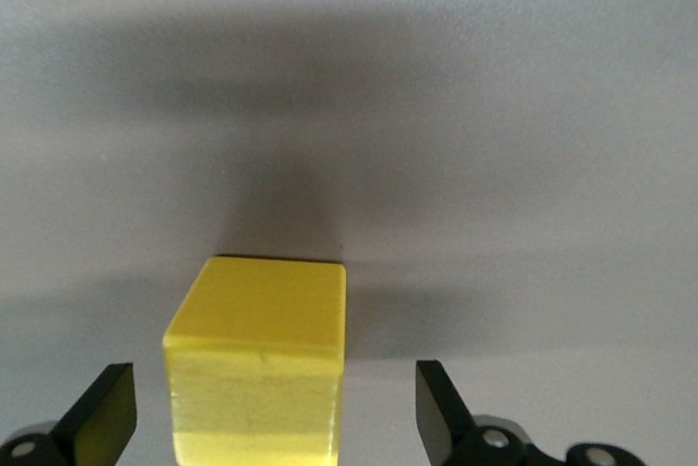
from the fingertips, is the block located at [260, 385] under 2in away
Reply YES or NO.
YES
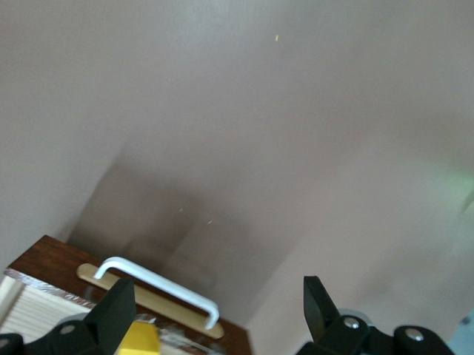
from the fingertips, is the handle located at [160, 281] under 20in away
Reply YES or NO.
YES
